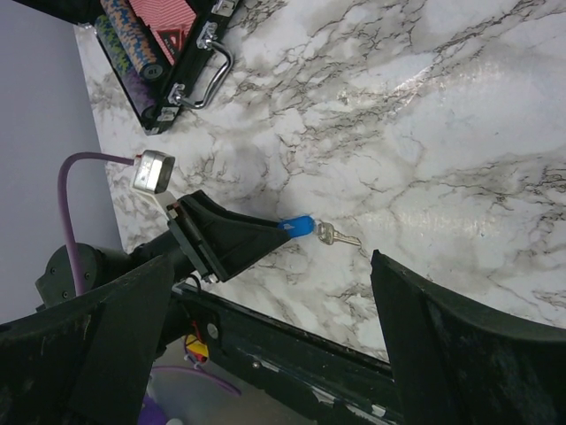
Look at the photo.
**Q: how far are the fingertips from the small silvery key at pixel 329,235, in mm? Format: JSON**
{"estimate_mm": 241}

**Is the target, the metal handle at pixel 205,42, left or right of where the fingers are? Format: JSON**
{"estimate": "left"}

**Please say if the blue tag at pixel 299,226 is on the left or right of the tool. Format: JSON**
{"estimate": "right"}

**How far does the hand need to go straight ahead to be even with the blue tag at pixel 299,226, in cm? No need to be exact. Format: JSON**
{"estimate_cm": 16}

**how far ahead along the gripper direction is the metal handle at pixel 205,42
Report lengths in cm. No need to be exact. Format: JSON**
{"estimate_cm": 32}

